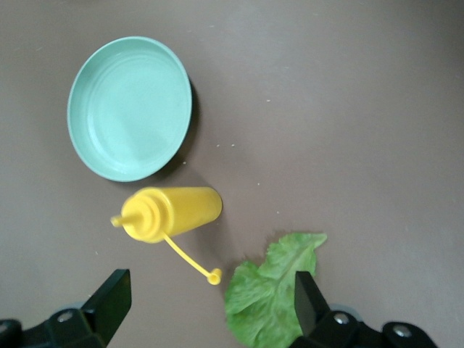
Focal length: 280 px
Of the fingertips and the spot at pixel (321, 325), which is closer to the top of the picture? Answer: the fingertips
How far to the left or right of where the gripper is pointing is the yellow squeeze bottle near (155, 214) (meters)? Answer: left: 0.053m
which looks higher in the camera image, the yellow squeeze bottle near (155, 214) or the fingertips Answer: the yellow squeeze bottle near (155, 214)
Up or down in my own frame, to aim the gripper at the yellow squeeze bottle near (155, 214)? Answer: up
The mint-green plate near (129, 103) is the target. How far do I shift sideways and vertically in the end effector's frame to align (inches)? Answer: left: 5.4in, then up: 5.3in
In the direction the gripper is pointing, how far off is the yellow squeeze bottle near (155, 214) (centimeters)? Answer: approximately 6.9cm
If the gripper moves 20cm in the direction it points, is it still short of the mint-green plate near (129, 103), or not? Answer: yep
